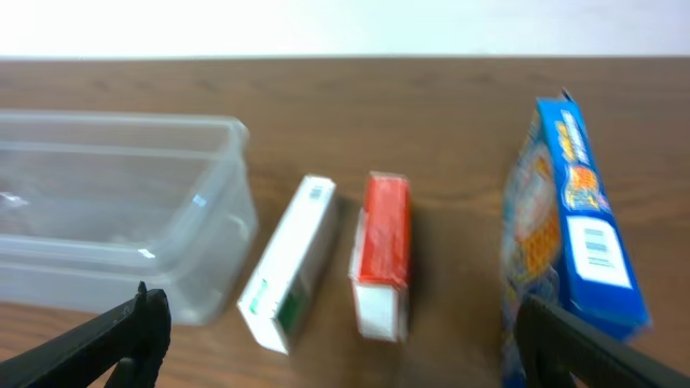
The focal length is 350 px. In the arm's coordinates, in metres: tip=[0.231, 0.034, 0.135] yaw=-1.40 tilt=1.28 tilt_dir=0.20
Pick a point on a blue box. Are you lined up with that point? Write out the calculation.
Blue box: pixel (566, 265)
Where the gripper would land if lowered vertically: below the image
Gap right in the image ≈ 0.090 m
Gap up in the image ≈ 0.041 m
Image right, in the arm's axes = (cos(yaw), sin(yaw)) = (cos(-1.40), sin(-1.40)) = (0.170, -0.985)
Image up, in the arm's axes = (-sin(yaw), cos(yaw)) = (0.985, 0.170)
Move = gap right × image right + gap up × image up = 0.090 × (0.170, -0.985) + 0.041 × (0.985, 0.170) = (0.056, -0.082) m
Goal = tip + move = (0.231, 0.034) + (0.056, -0.082) = (0.287, -0.048) m
Distance to move = √(0.056² + (-0.082)²) = 0.099 m
Lined up (within 0.02 m)? 0.099 ≥ 0.02, so no
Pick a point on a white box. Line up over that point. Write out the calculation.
White box: pixel (274, 302)
Where the gripper would land if lowered vertically: below the image
Gap right in the image ≈ -0.050 m
Gap up in the image ≈ 0.063 m
Image right, in the arm's axes = (cos(yaw), sin(yaw)) = (cos(-1.40), sin(-1.40)) = (0.170, -0.985)
Image up, in the arm's axes = (-sin(yaw), cos(yaw)) = (0.985, 0.170)
Move = gap right × image right + gap up × image up = -0.050 × (0.170, -0.985) + 0.063 × (0.985, 0.170) = (0.054, 0.060) m
Goal = tip + move = (0.231, 0.034) + (0.054, 0.060) = (0.285, 0.094) m
Distance to move = √(0.054² + 0.060²) = 0.081 m
Lined up to begin with (within 0.02 m)? 0.081 ≥ 0.02, so no
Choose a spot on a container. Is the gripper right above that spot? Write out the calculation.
Container: pixel (127, 208)
Where the gripper would land if lowered vertically: below the image
Gap right in the image ≈ -0.231 m
Gap up in the image ≈ 0.202 m
Image right, in the arm's axes = (cos(yaw), sin(yaw)) = (cos(-1.40), sin(-1.40)) = (0.170, -0.985)
Image up, in the arm's axes = (-sin(yaw), cos(yaw)) = (0.985, 0.170)
Move = gap right × image right + gap up × image up = -0.231 × (0.170, -0.985) + 0.202 × (0.985, 0.170) = (0.160, 0.262) m
Goal = tip + move = (0.231, 0.034) + (0.160, 0.262) = (0.391, 0.296) m
Distance to move = √(0.160² + 0.262²) = 0.307 m
Lined up (within 0.02 m)? 0.307 ≥ 0.02, so no
